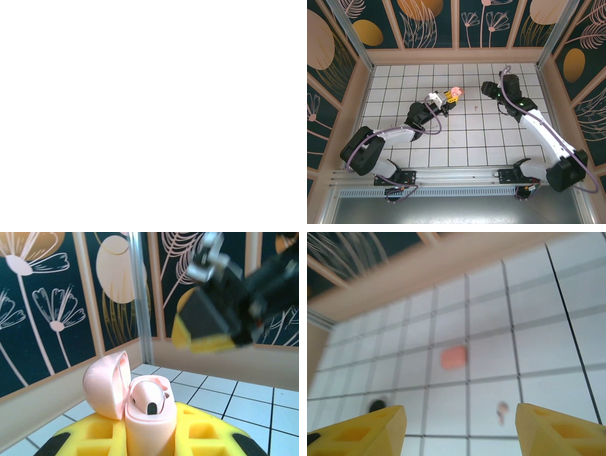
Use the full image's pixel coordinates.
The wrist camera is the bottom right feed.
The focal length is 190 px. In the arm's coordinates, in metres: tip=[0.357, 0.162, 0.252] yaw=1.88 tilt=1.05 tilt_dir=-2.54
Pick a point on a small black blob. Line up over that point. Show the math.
Small black blob: pixel (377, 406)
Going straight down, the gripper lands at: (533, 436)
Offset right in the picture: about -0.335 m
Offset up in the picture: about 0.078 m
Picture right, in the arm's axes = (cos(yaw), sin(yaw)) = (cos(1.88), sin(1.88)) = (-0.304, 0.953)
Picture up, in the arm's axes = (-sin(yaw), cos(yaw)) = (-0.953, -0.304)
Move = offset right * picture right + offset up * picture up = -0.335 * (-0.304, 0.953) + 0.078 * (-0.953, -0.304) = (0.028, -0.343) m
Goal = tip + move = (0.357, 0.162) + (0.028, -0.343) = (0.385, -0.181) m
Length of the move = sqrt(0.028^2 + (-0.343)^2) = 0.344 m
Lined up before moving (within 0.02 m)? 0.344 >= 0.02, so no
